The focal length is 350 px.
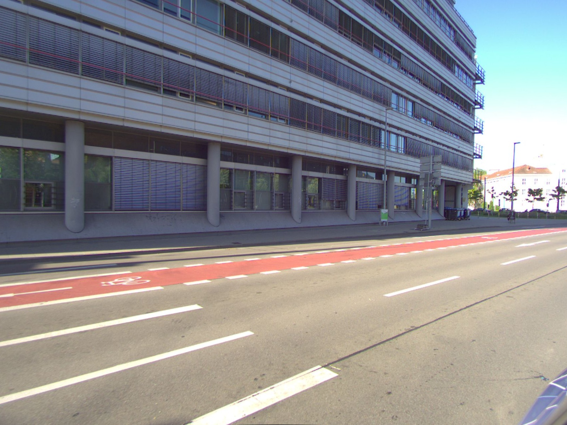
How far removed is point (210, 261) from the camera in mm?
10007

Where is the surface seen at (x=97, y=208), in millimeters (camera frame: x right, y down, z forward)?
(-7414, -141, 13909)

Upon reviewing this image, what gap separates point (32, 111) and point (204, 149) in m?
7.14

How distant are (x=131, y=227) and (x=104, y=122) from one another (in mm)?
4012

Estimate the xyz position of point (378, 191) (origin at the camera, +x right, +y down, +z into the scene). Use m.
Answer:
(7.79, -1.66, 29.02)

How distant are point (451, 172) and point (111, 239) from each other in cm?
3489

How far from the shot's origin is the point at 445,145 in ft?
120

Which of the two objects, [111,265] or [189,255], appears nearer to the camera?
[111,265]

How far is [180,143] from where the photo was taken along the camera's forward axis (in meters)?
16.3

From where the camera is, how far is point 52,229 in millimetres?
12302

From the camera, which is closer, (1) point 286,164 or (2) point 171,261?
(2) point 171,261

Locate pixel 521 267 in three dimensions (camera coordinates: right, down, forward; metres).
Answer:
(6.14, 1.36, 9.17)

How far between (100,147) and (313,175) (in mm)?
12932

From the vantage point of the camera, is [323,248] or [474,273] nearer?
[474,273]

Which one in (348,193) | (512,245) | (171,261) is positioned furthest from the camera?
(348,193)

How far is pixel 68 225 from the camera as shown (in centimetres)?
1260

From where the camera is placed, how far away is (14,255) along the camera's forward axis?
9.75 metres

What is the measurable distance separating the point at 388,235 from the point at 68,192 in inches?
623

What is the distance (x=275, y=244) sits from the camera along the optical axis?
1467cm

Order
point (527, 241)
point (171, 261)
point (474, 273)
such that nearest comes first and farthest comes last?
point (474, 273), point (171, 261), point (527, 241)

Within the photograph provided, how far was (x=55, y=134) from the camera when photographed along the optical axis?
12.9 m

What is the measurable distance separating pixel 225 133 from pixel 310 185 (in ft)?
27.8

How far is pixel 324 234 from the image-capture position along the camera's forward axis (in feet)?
60.8
